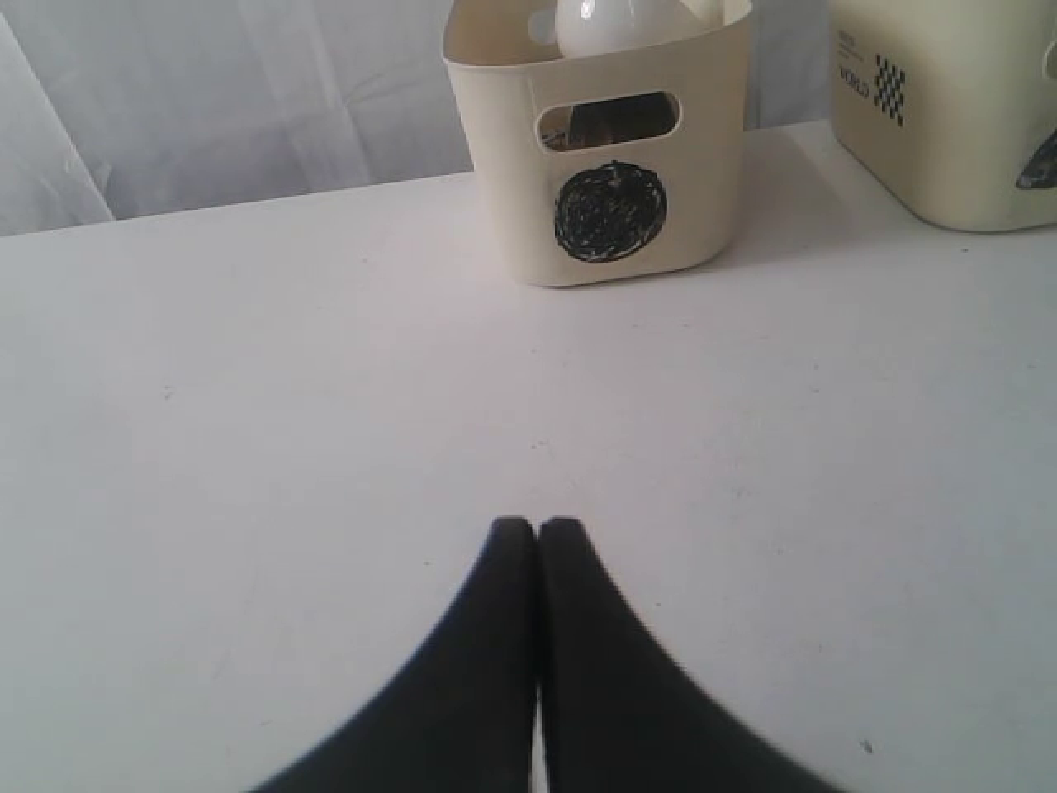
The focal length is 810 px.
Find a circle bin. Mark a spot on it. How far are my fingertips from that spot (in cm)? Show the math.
Where the fingertips would meet: pixel (537, 576), depth ≈ 12.0 cm
Circle bin: pixel (625, 197), depth ≈ 46.7 cm
Ahead = object depth - fingertip depth = 46.7 - 12.0 = 34.7 cm
Right of the fingertips ≈ 5.5 cm
Down from the fingertips ≈ -12.5 cm
Total distance = sqrt(ahead^2 + right^2 + down^2) = sqrt(34.7^2 + 5.5^2 + (-12.5)^2) = 37.3 cm
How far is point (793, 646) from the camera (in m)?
0.285
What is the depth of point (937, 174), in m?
0.478
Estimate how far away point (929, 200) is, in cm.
49.3
